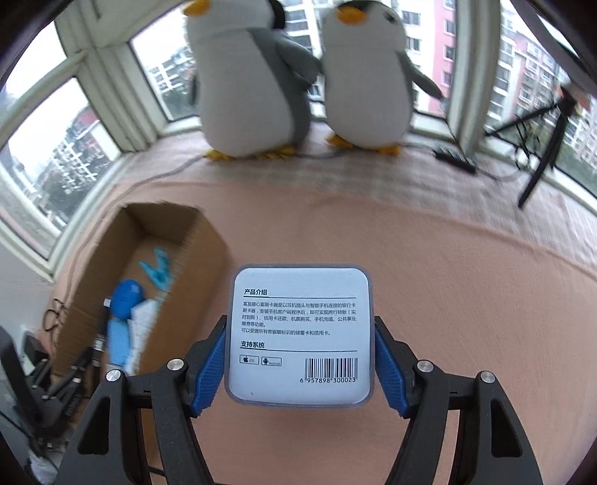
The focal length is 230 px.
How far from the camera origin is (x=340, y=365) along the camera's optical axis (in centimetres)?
8.6

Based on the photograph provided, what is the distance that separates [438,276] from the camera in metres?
0.184

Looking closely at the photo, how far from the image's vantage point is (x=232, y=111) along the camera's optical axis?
0.818 ft

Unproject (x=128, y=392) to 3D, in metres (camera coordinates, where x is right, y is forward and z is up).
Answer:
(-0.064, 0.057, -0.049)

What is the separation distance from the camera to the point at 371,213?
231mm

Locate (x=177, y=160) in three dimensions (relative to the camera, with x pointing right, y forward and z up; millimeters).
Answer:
(-244, 380, 195)

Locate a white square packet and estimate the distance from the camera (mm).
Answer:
(299, 335), 92 mm

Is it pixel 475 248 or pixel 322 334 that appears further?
pixel 475 248

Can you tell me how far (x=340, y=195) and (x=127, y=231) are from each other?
0.280m

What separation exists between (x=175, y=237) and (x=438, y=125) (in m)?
0.420

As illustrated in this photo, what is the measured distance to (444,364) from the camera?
0.479 feet

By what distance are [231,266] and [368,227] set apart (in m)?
0.144

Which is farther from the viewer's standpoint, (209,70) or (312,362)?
(209,70)

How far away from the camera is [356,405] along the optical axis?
0.079m

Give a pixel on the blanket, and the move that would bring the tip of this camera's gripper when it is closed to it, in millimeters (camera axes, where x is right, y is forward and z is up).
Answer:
[466,284], offset (155, 45, 13)

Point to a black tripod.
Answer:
(553, 147)

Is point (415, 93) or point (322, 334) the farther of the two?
point (415, 93)

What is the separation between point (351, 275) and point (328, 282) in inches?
0.43

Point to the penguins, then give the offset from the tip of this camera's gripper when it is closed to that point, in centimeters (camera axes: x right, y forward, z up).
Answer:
(253, 82), offset (-5.8, 8.7, 25.2)

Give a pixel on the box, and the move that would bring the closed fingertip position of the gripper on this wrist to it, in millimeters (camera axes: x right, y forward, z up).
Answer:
[201,261], offset (-85, 55, 34)

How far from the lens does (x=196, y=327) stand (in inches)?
7.66

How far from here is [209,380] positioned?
0.074m
